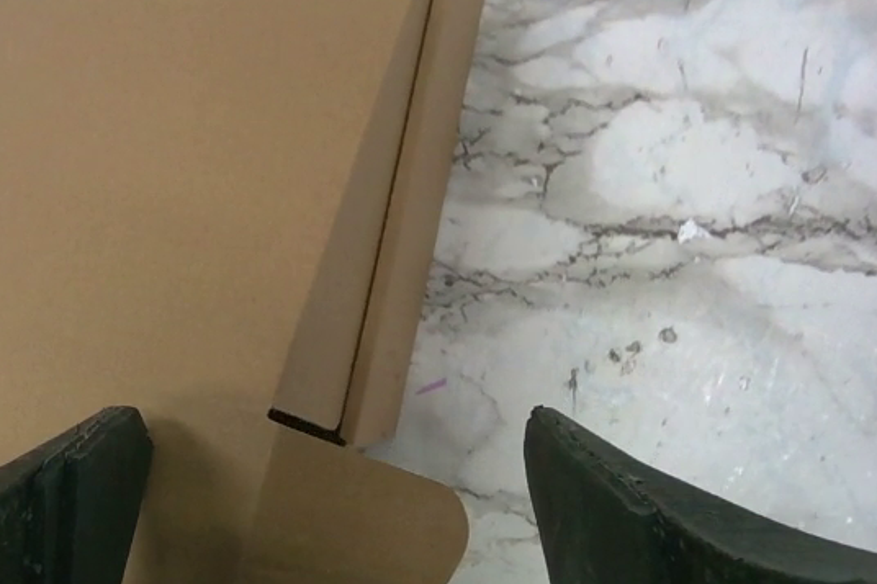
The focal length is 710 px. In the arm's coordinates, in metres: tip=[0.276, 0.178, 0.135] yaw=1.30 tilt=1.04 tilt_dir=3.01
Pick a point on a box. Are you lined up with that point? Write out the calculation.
Box: at (56, 169)
Going straight down, the gripper lands at: (423, 430)
Error right in the image: about -0.078 m
Error up in the image: about 0.068 m
Image right, in the arm's axes = (cos(yaw), sin(yaw)) = (cos(1.30), sin(1.30)) = (0.267, 0.964)
Image up, in the arm's axes = (-sin(yaw), cos(yaw)) = (-0.964, 0.267)
Move = error right * image right + error up * image up = -0.078 * (0.267, 0.964) + 0.068 * (-0.964, 0.267) = (-0.086, -0.057) m
Goal = tip + move = (0.276, 0.178) + (-0.086, -0.057) = (0.190, 0.121) m
Length of the move = sqrt((-0.086)^2 + (-0.057)^2) = 0.103 m
Lined up (within 0.02 m)? 0.103 >= 0.02, so no
